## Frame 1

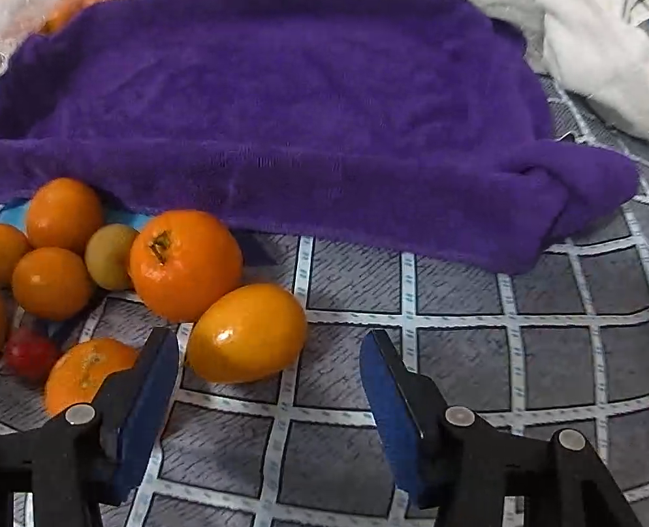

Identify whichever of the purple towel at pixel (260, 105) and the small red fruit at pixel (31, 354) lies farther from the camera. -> purple towel
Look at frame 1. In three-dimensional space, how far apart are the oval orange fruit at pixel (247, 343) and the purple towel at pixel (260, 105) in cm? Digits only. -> 15.0
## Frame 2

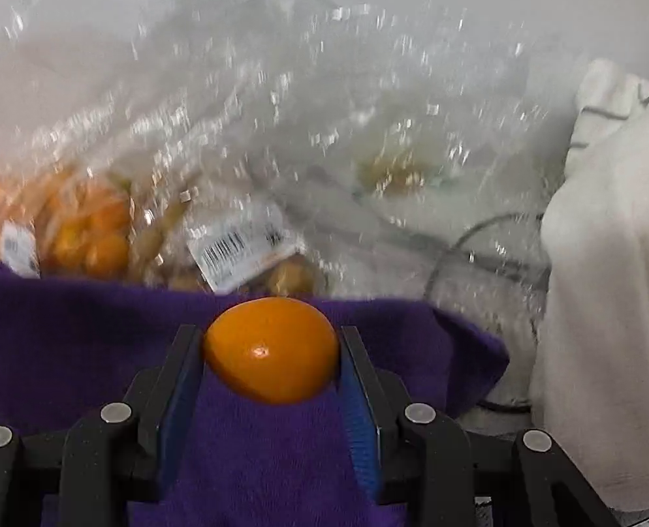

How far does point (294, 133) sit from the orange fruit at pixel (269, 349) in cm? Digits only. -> 16.0
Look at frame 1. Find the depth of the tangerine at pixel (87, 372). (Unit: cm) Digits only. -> 10.8
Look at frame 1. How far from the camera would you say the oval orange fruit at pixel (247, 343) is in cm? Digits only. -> 12.2
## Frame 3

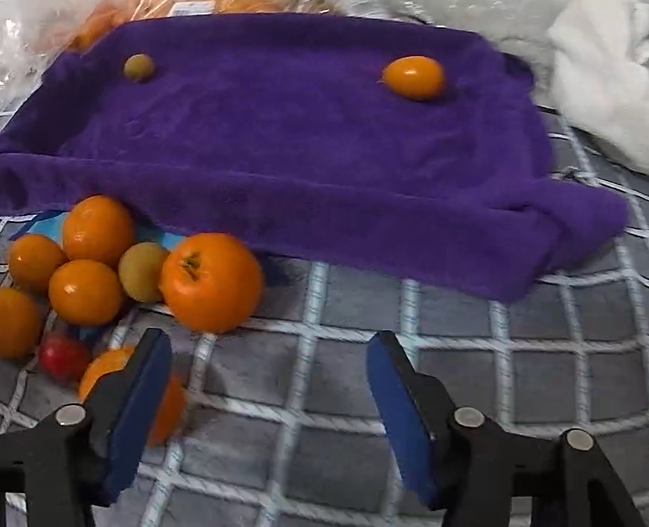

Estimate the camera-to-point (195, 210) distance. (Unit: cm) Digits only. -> 18.3
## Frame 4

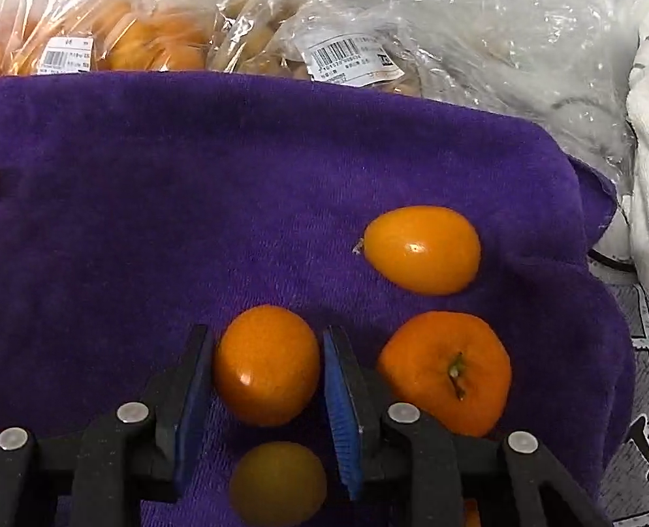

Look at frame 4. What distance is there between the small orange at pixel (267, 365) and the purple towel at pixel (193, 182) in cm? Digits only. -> 9.9
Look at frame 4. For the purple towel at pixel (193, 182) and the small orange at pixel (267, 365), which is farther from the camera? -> purple towel
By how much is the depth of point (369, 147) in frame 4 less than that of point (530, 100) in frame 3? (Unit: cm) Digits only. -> 4.9
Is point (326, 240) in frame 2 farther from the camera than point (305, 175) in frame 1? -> Yes.
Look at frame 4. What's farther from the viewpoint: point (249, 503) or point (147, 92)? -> point (147, 92)
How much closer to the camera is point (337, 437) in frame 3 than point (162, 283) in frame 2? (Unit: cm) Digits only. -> 7.0
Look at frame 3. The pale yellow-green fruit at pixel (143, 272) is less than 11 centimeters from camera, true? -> No.
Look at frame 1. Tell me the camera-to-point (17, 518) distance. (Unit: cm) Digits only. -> 9.7
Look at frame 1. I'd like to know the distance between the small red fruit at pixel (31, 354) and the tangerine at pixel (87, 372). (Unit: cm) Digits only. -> 4.0
